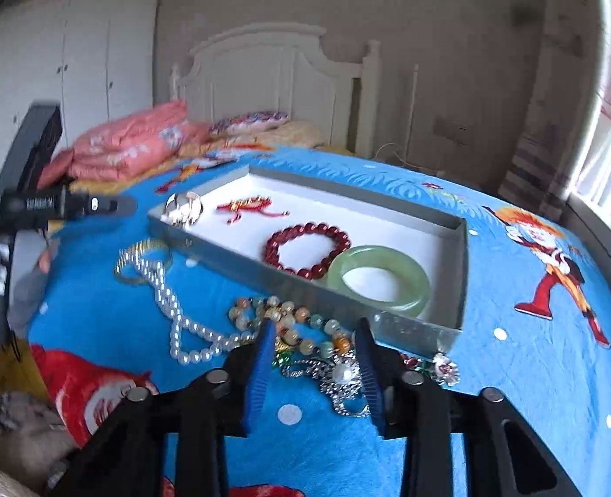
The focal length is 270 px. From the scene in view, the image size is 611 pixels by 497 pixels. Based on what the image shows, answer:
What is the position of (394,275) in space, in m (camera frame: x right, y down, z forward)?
(0.074, 0.022, 0.217)

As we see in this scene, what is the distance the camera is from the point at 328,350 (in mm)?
147

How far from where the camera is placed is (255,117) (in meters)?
1.07

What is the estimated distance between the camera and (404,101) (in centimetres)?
100.1

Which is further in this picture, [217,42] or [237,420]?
[217,42]

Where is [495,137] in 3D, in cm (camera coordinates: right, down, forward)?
(78.6, -47.9, 85.6)

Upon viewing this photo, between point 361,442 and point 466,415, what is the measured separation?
0.07m

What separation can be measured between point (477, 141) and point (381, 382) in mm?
1202

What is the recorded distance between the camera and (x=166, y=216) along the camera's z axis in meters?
0.26

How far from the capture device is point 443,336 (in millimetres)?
138

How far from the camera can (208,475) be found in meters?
0.04

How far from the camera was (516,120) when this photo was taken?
0.76m

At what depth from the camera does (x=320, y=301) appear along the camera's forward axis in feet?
0.57

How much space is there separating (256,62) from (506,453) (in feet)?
5.34

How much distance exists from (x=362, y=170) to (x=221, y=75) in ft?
4.69

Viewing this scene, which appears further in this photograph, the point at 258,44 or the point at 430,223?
the point at 258,44

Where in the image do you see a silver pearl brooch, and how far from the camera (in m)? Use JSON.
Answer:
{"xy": [342, 376], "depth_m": 0.132}

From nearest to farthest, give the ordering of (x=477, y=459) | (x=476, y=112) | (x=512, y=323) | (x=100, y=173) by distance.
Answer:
(x=477, y=459), (x=512, y=323), (x=476, y=112), (x=100, y=173)
